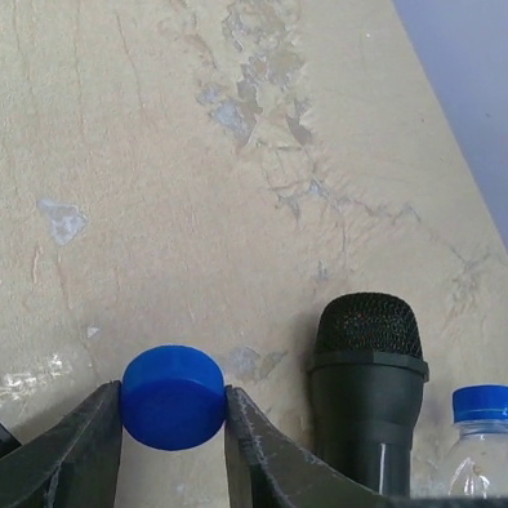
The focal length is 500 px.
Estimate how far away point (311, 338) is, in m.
0.237
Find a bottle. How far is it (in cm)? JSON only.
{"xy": [490, 463], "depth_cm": 24.3}
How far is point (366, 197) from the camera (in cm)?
29.4
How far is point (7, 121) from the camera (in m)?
0.178
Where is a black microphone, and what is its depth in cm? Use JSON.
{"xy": [369, 370], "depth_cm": 19.6}
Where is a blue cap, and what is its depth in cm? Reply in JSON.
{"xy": [172, 383], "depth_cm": 13.2}
